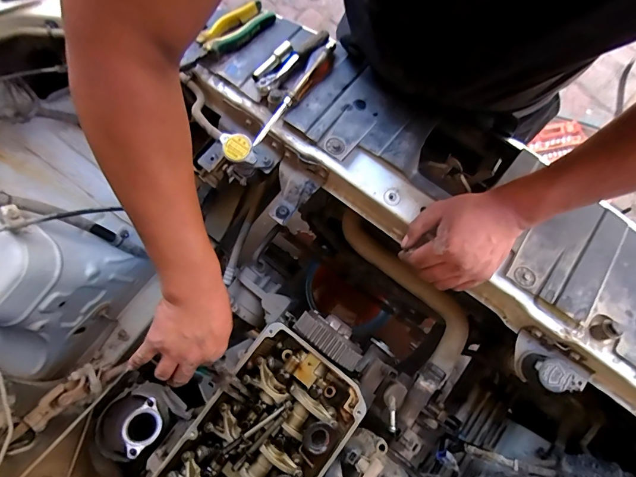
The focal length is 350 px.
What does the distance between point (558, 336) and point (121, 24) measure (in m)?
0.553

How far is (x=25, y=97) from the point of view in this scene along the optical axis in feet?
1.922

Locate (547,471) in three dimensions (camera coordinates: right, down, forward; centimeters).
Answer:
(35.1, 35.7, 53.7)

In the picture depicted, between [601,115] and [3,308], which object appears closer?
[3,308]

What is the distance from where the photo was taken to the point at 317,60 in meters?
0.511

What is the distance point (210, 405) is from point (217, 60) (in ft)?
1.669

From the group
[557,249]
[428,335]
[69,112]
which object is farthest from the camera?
[428,335]

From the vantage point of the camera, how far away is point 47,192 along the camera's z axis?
0.648 metres

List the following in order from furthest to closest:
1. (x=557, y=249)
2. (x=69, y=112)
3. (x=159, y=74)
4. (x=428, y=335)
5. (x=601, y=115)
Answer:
(x=601, y=115) → (x=428, y=335) → (x=69, y=112) → (x=557, y=249) → (x=159, y=74)

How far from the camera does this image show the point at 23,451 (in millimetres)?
594

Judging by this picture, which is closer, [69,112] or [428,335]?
[69,112]

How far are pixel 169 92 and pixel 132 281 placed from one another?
588 mm

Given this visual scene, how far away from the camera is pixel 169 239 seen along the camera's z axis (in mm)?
361

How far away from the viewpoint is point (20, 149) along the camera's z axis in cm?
62.4

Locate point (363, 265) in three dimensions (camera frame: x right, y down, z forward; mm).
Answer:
(94, 56, 727)

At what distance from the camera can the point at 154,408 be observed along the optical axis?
29.60 inches

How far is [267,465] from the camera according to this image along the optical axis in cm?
48.1

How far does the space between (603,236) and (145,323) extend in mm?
886

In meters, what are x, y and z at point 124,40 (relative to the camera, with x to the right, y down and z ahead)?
(-0.145, -0.148, 0.263)

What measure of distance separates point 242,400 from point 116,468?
18.60 inches

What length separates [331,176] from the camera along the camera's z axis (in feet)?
1.640

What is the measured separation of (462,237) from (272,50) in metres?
0.388

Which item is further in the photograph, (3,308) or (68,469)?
(68,469)
